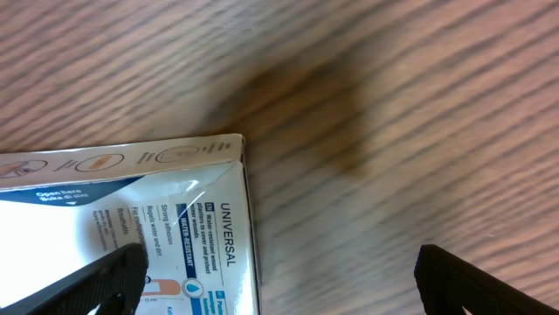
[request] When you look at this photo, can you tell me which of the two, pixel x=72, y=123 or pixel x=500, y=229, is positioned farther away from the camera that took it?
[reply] Pixel x=500, y=229.
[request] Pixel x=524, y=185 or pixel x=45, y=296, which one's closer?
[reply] Pixel x=45, y=296.
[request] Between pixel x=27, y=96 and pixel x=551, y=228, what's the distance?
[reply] 237 mm.
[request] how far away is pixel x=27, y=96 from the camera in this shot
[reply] 107 mm.
